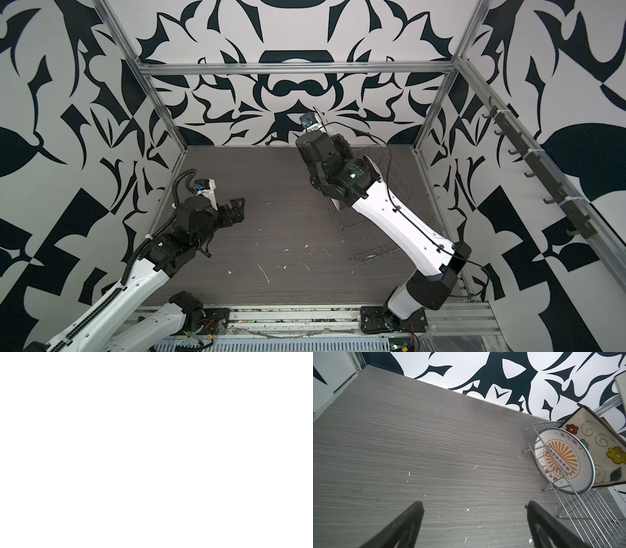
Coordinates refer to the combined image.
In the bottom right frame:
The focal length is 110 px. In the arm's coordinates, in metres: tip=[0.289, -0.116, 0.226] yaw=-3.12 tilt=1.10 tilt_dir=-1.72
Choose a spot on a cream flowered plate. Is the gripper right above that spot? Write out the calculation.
Cream flowered plate: at (599, 447)
Going straight down, the gripper lands at: (444, 520)
Offset right in the picture ≈ 0.406 m
Offset up in the picture ≈ 0.166 m
Picture right, in the arm's axes = (cos(yaw), sin(yaw)) = (cos(-3.12), sin(-3.12)) = (-1.000, -0.022)
Picture up, in the arm's axes = (-sin(yaw), cos(yaw)) = (0.022, -1.000)
Move = offset right × picture right + offset up × picture up = 0.406 × (-1.000, -0.022) + 0.166 × (0.022, -1.000) = (-0.402, -0.175) m
Target = tip + move = (0.289, -0.116) + (-0.402, -0.175) = (-0.113, -0.291) m
Length of the move = √((-0.402)² + (-0.175)²) = 0.438 m
Lined up (within 0.02 m)? 0.438 ≥ 0.02, so no
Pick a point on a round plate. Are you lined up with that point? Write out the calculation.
Round plate: at (563, 462)
Going straight down, the gripper lands at: (444, 520)
Offset right in the picture ≈ 0.338 m
Offset up in the picture ≈ 0.143 m
Picture right, in the arm's axes = (cos(yaw), sin(yaw)) = (cos(-3.12), sin(-3.12)) = (-1.000, -0.022)
Picture up, in the arm's axes = (-sin(yaw), cos(yaw)) = (0.022, -1.000)
Move = offset right × picture right + offset up × picture up = 0.338 × (-1.000, -0.022) + 0.143 × (0.022, -1.000) = (-0.335, -0.150) m
Target = tip + move = (0.289, -0.116) + (-0.335, -0.150) = (-0.046, -0.266) m
Length of the move = √((-0.335)² + (-0.150)²) = 0.367 m
Lined up (within 0.02 m)? 0.367 ≥ 0.02, so no
